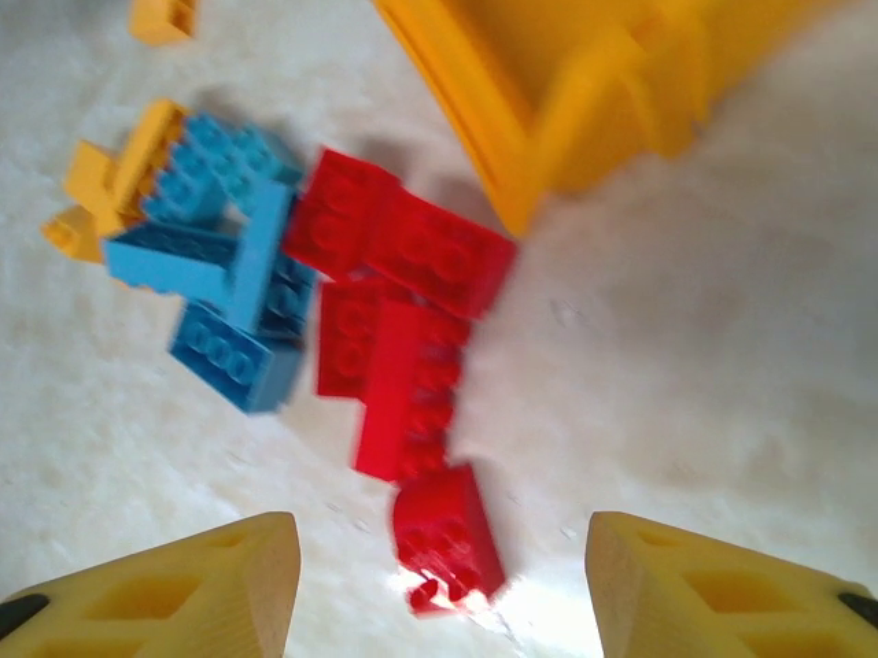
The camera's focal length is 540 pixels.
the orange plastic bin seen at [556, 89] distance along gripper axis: 6.8 centimetres
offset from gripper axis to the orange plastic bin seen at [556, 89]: right: 2.7 centimetres; up: 6.9 centimetres
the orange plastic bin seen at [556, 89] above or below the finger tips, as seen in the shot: above
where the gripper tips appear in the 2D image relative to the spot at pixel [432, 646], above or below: above
